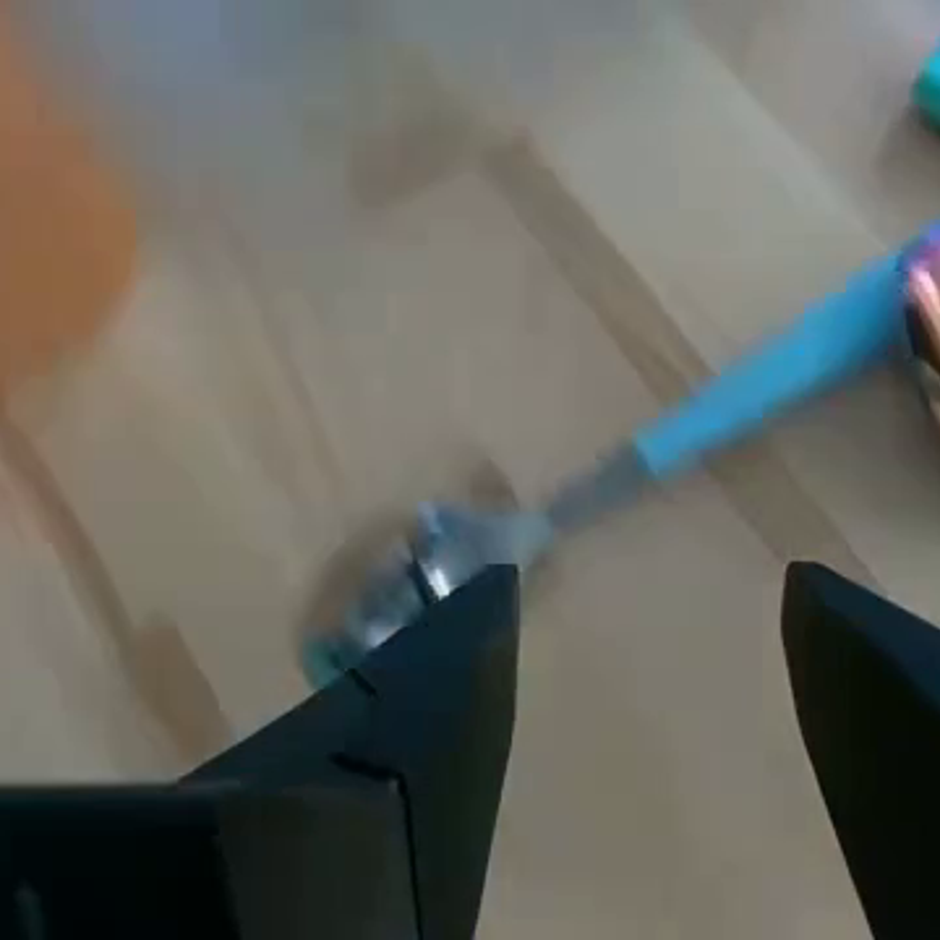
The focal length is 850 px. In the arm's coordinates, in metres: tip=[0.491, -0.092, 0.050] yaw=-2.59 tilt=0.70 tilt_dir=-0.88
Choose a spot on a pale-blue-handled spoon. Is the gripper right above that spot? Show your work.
Pale-blue-handled spoon: at (622, 484)
Where the gripper would land: (683, 654)
Error right in the picture ~ -0.011 m
Error up in the picture ~ 0.032 m
Picture right, in the arm's axes = (cos(yaw), sin(yaw)) = (cos(-2.59), sin(-2.59)) = (-0.852, -0.524)
Picture up, in the arm's axes = (-sin(yaw), cos(yaw)) = (0.524, -0.852)
Move = error right * picture right + error up * picture up = -0.011 * (-0.852, -0.524) + 0.032 * (0.524, -0.852) = (0.026, -0.021) m
Target = tip + move = (0.491, -0.092) + (0.026, -0.021) = (0.517, -0.113) m
Distance to move = sqrt(0.026**2 + (-0.021)**2) = 0.033 m
Lined up (within 0.02 m)? 0.033 >= 0.02, so no
